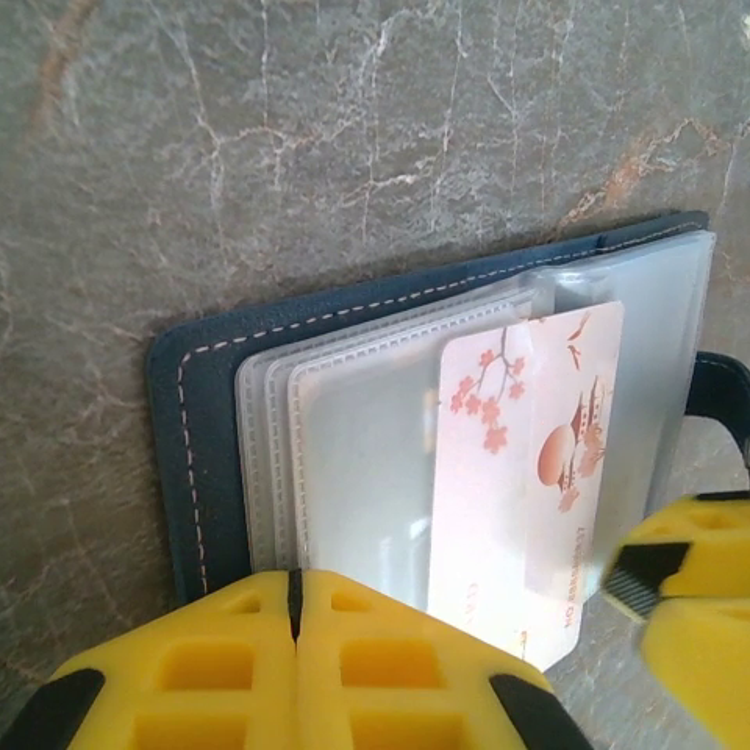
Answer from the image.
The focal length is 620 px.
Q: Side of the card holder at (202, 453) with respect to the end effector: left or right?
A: Left.
